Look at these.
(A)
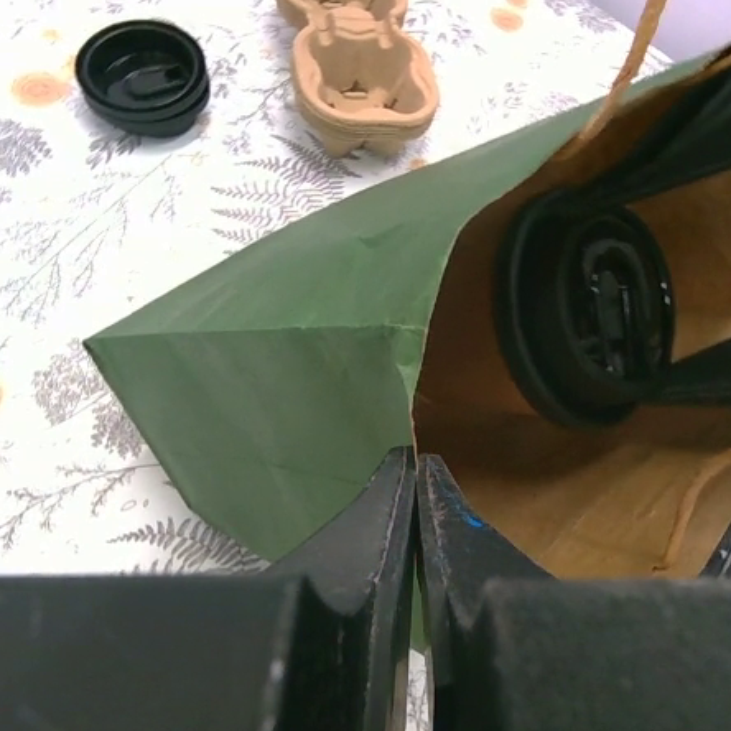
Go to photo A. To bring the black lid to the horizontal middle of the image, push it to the right.
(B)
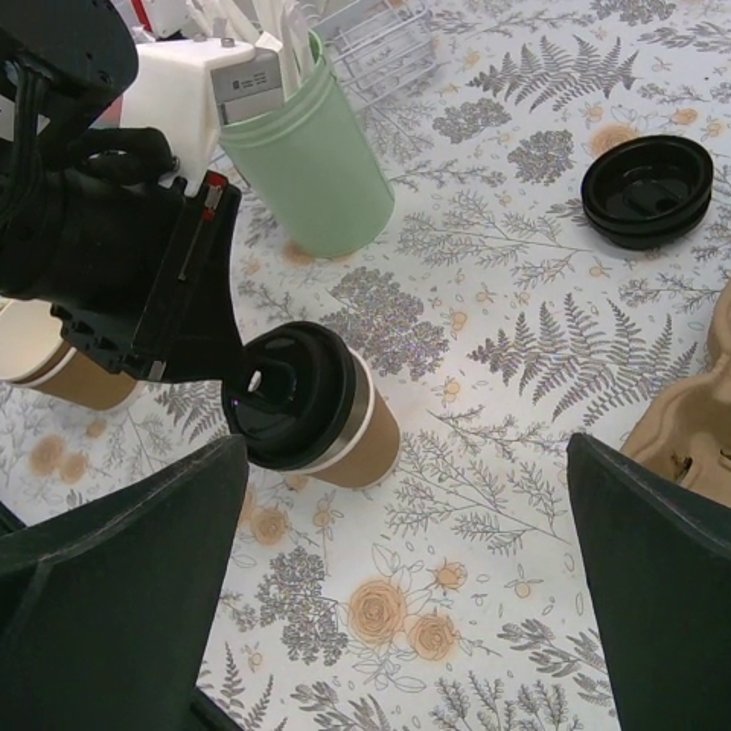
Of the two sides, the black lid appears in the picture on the right.
